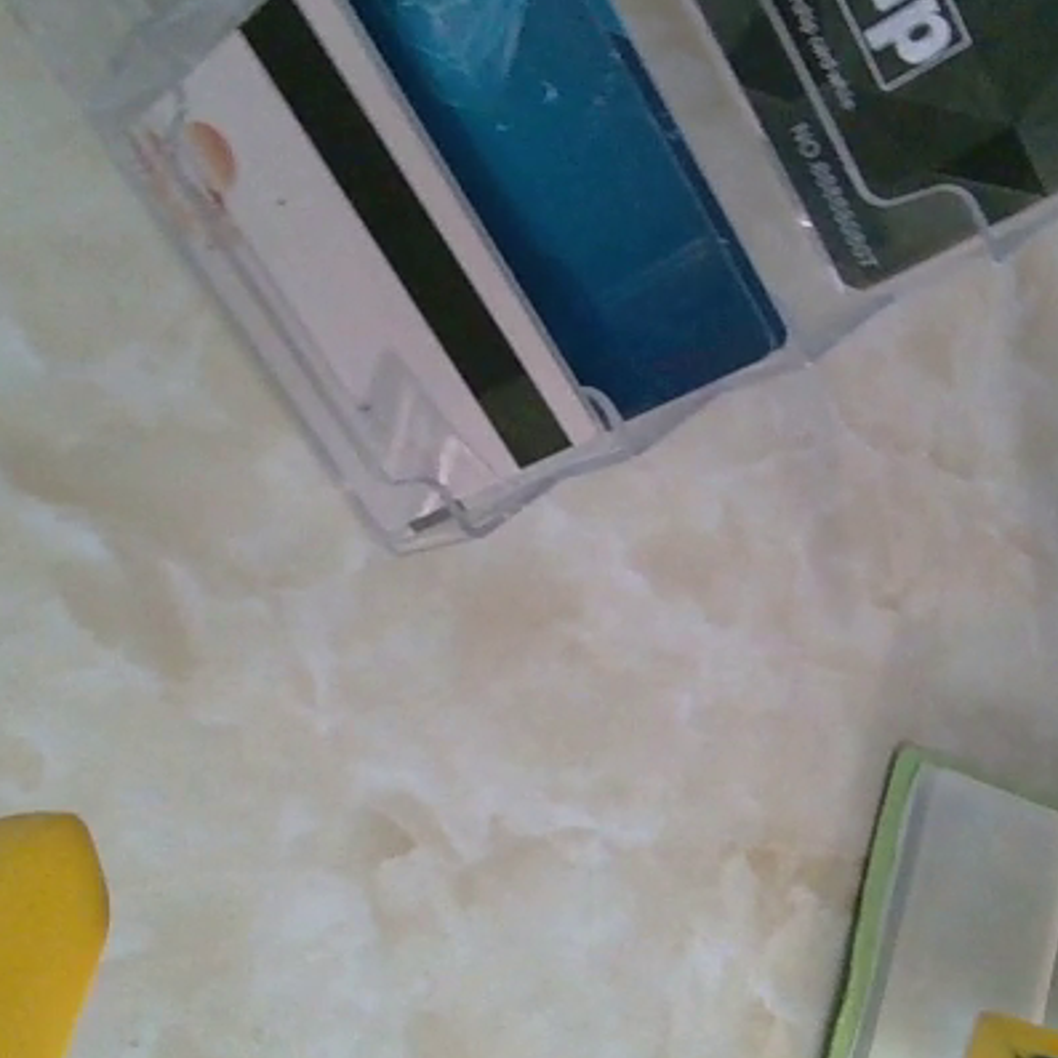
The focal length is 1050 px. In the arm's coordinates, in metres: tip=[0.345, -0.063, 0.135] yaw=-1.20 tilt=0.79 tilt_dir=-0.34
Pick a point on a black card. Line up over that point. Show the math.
Black card: at (907, 6)
Where the gripper would land: (262, 739)
Offset right in the image ≈ 0.068 m
Offset up in the image ≈ 0.119 m
Image right, in the arm's axes = (cos(yaw), sin(yaw)) = (cos(-1.20), sin(-1.20)) = (0.362, -0.932)
Image up, in the arm's axes = (-sin(yaw), cos(yaw)) = (0.932, 0.362)
Move = offset right * image right + offset up * image up = 0.068 * (0.362, -0.932) + 0.119 * (0.932, 0.362) = (0.136, -0.020) m
New position = tip + move = (0.345, -0.063) + (0.136, -0.020) = (0.481, -0.083) m
Length of the move = sqrt(0.136^2 + (-0.020)^2) = 0.137 m
Already lined up (within 0.02 m)? 0.137 >= 0.02, so no
